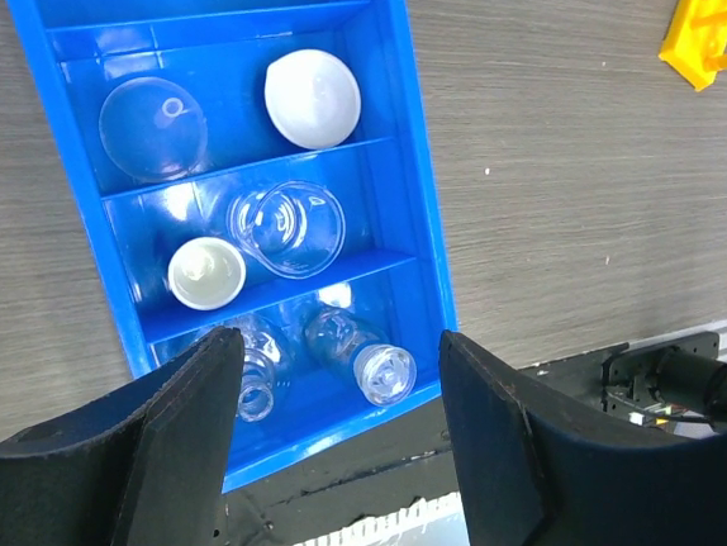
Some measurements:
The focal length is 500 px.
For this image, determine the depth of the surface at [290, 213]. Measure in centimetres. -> ~33.3 cm.
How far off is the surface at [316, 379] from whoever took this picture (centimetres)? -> ~36.8 cm.
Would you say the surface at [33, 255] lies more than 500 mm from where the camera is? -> No.
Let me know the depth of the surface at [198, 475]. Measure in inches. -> ~4.1 in.
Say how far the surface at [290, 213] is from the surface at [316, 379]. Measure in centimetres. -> ~12.5 cm.
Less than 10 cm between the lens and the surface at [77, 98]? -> No.
